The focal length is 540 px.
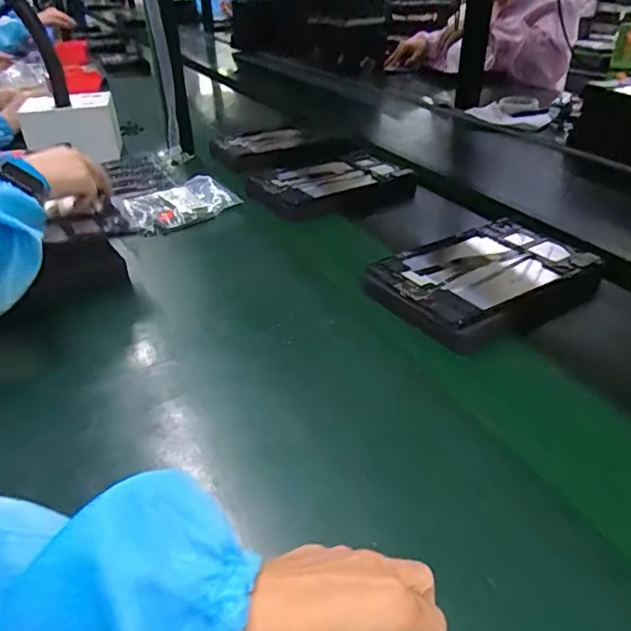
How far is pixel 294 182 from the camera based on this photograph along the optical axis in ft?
2.90

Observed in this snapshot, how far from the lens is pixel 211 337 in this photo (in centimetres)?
53.9

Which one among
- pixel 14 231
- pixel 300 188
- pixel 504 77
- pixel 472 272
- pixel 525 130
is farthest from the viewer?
pixel 504 77

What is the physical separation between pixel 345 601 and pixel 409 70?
6.590ft

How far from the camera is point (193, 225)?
2.571 feet

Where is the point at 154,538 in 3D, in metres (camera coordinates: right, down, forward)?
(-0.073, 0.101, 0.246)

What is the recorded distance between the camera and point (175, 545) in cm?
24.8

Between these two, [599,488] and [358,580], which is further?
[599,488]

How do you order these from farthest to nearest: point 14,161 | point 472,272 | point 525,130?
point 525,130
point 472,272
point 14,161

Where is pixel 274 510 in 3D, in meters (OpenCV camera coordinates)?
(-0.028, 0.133, 0.372)

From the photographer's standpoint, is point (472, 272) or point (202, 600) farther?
point (472, 272)

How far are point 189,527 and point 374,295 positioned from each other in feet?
1.22

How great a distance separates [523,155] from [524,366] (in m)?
0.85

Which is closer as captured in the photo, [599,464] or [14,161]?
[599,464]

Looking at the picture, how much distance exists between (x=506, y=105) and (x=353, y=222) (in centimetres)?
72.9

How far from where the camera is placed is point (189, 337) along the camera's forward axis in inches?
21.73

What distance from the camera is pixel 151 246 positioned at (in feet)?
2.42

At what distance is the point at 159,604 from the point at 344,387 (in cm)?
28.6

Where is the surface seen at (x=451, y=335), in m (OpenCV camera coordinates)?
(0.131, 0.019, 0.526)

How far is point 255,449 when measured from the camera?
426mm

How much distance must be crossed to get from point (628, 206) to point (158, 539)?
1.02 metres

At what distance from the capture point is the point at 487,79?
1695 millimetres

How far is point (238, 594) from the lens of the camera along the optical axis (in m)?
0.24
